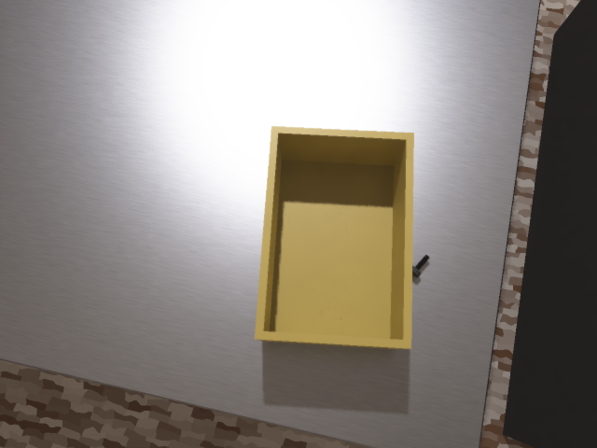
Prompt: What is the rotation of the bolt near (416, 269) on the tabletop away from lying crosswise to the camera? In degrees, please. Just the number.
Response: 47

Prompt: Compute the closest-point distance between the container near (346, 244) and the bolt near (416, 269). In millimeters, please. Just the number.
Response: 10

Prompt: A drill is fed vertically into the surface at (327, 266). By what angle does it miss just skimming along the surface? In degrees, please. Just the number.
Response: 90

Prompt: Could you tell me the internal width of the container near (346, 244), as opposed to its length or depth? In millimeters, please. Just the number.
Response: 126

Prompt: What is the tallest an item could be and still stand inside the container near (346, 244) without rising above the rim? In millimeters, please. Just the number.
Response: 78

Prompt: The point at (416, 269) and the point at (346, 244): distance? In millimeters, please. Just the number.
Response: 79

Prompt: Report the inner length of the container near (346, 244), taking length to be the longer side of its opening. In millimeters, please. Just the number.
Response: 192

